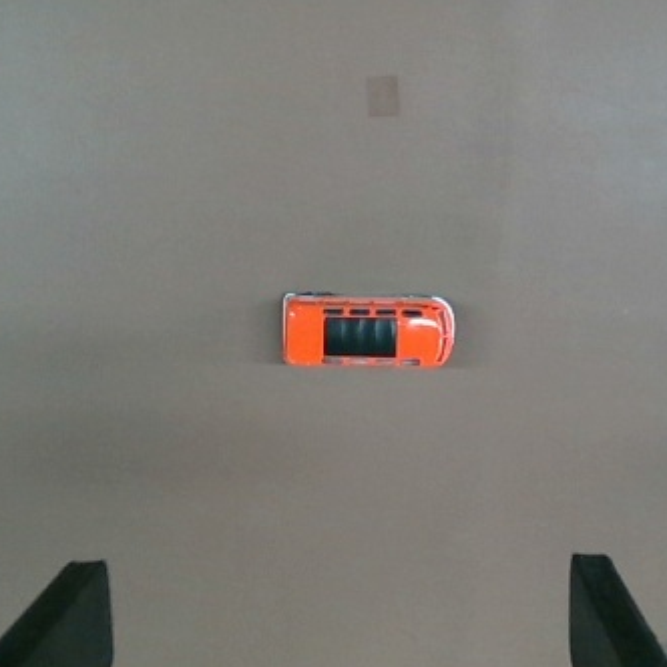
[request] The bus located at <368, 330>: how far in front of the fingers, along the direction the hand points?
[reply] 14.8 inches
